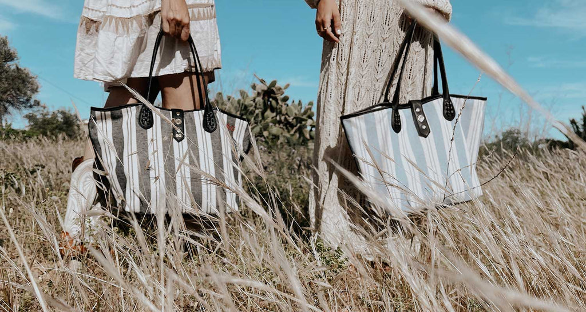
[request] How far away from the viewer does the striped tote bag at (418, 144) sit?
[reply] The depth is 64.2 in.
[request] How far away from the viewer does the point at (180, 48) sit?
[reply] The depth is 68.8 in.
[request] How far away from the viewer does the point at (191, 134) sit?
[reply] The depth is 67.0 in.
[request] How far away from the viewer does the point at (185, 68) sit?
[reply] The depth is 69.0 in.
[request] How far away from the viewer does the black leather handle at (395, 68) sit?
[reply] The depth is 66.0 in.
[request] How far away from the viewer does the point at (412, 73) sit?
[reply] The depth is 69.8 in.
